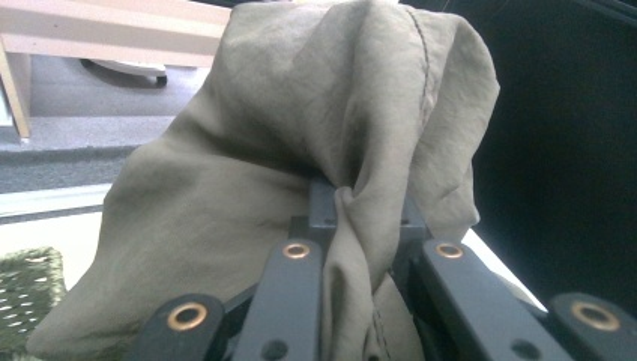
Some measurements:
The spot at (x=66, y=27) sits 103.8 centimeters from the camera.
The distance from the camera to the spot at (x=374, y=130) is 8.5 centimeters.
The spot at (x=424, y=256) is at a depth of 7.2 centimeters.
